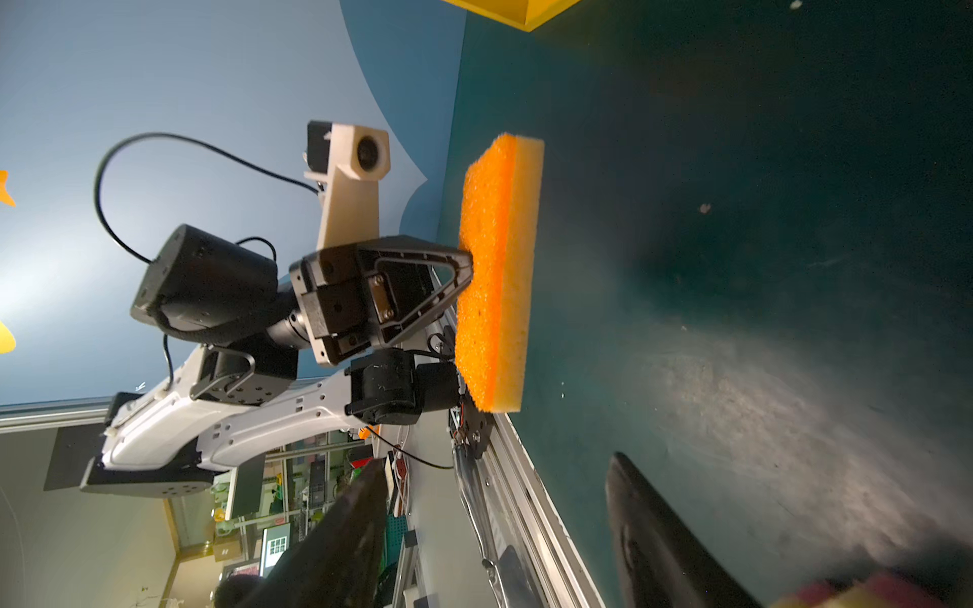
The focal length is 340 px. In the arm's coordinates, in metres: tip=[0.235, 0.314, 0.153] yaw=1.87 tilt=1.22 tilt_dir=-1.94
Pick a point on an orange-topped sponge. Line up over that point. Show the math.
Orange-topped sponge: pixel (501, 188)
Spot straight below the gripper: (771, 416)
Offset right in the picture ≈ -0.038 m
Offset up in the picture ≈ 0.097 m
Picture right, in the arm's axes = (cos(yaw), sin(yaw)) = (cos(1.87), sin(1.87)) = (-0.295, 0.956)
Picture up, in the arm's axes = (-sin(yaw), cos(yaw)) = (-0.956, -0.295)
Move = offset right × picture right + offset up × picture up = -0.038 × (-0.295, 0.956) + 0.097 × (-0.956, -0.295) = (-0.082, -0.065) m
Target = tip + move = (0.235, 0.314) + (-0.082, -0.065) = (0.153, 0.249) m
Distance to move = √((-0.082)² + (-0.065)²) = 0.105 m
Lined up to begin with (within 0.02 m)? 0.105 ≥ 0.02, so no
